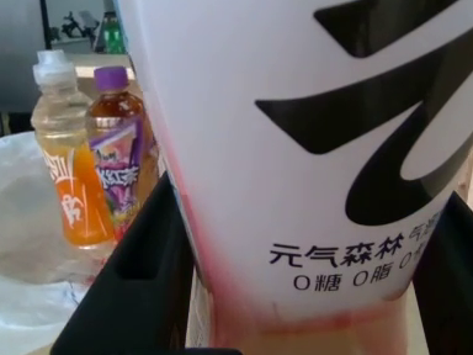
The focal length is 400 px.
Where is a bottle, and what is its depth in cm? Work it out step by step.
Pixel: (62, 107)
Edge pixels: (51, 50), (83, 247)
Size in pixels = √((83 − 51)² + (247 − 50)²) = 200 px
True size ≈ 22.5 cm
Distance from the camera = focal length × true size / size in pixels = 400 × 22.5 / 200 = 45.0 cm
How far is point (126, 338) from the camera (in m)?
0.07
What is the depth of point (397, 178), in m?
0.06
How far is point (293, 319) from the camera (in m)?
0.09
